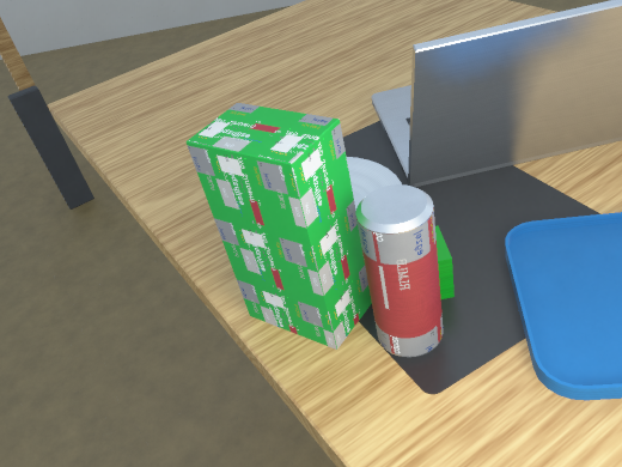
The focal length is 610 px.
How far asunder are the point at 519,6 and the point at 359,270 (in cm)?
69.1

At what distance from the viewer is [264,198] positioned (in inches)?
16.77

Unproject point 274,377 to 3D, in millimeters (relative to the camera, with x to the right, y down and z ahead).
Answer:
(-30, 116, 492)

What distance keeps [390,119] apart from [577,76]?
0.840 ft

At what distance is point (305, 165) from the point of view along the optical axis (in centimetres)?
40.2

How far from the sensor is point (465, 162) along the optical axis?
0.63 metres

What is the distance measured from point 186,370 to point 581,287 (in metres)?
1.15

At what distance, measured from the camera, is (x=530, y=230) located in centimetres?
55.9

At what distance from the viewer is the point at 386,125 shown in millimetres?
743

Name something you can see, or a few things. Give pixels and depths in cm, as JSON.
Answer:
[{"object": "box", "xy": [286, 217], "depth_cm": 42.5}, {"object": "laptop", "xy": [578, 74], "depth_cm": 53.6}, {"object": "can", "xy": [402, 268], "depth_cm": 41.6}]

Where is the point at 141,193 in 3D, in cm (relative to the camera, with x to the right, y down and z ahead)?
(-20.5, -4.8, 75.1)

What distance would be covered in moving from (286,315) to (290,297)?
28mm

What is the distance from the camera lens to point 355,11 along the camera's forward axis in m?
1.10

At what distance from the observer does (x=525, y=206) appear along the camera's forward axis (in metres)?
0.59

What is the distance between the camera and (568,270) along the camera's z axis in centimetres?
51.4
